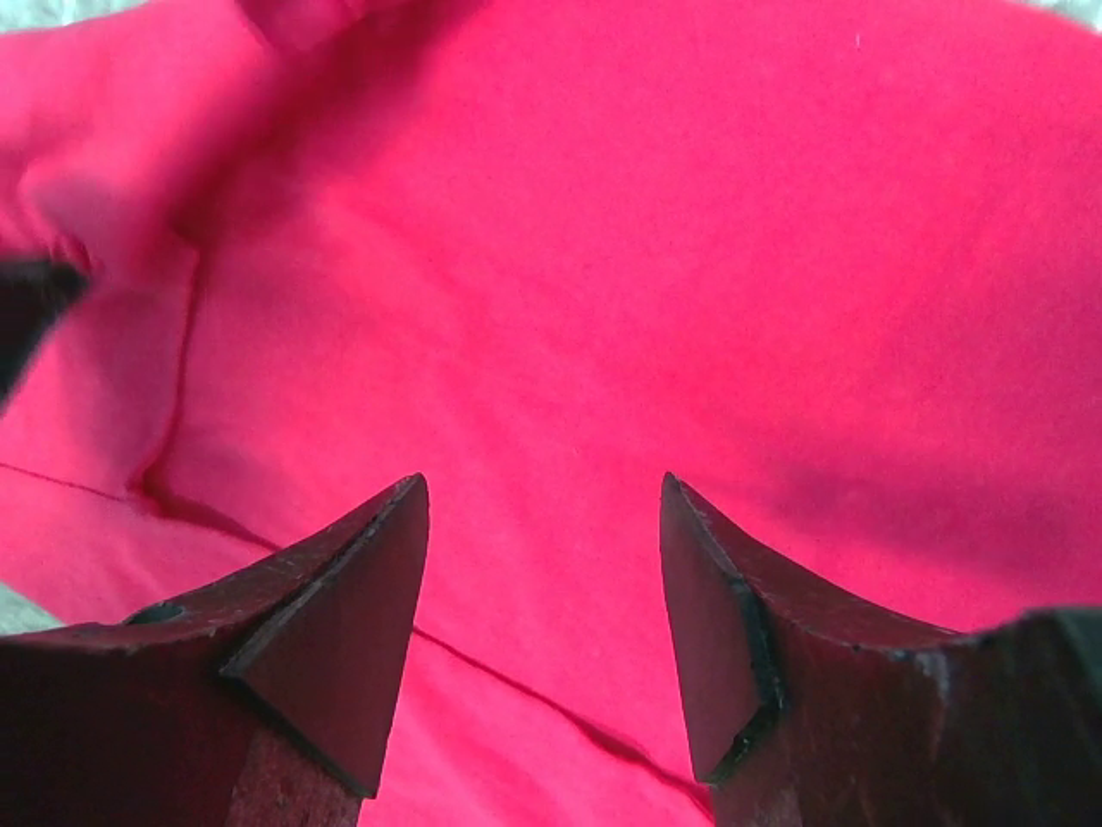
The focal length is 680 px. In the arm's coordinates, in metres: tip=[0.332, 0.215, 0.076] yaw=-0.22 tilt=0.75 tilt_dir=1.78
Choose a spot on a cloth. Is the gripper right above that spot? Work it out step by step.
Cloth: at (538, 254)
Spot straight below the gripper: (624, 431)
Offset right in the picture ~ -0.027 m
Offset up in the picture ~ 0.052 m
Picture right, in the arm's axes = (cos(yaw), sin(yaw)) = (cos(-0.22), sin(-0.22)) = (0.976, -0.218)
Picture up, in the arm's axes = (-sin(yaw), cos(yaw)) = (0.218, 0.976)
Move = offset right * picture right + offset up * picture up = -0.027 * (0.976, -0.218) + 0.052 * (0.218, 0.976) = (-0.015, 0.057) m
New position = tip + move = (0.332, 0.215) + (-0.015, 0.057) = (0.317, 0.272) m
Distance to move = sqrt((-0.015)**2 + 0.057**2) = 0.059 m
Lined up (within 0.02 m)? 0.059 >= 0.02, so no
